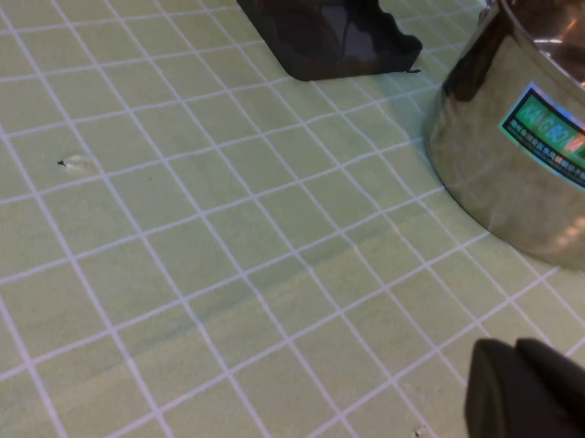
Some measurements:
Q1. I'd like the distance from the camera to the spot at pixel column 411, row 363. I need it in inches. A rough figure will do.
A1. 13

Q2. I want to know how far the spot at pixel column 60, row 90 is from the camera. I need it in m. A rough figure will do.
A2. 0.36

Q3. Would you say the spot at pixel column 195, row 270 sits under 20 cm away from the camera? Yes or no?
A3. no

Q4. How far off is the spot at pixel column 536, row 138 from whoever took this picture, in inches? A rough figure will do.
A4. 14

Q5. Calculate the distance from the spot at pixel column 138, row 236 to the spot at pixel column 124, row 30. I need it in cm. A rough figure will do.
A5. 19

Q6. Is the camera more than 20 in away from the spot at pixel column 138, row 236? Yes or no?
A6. no

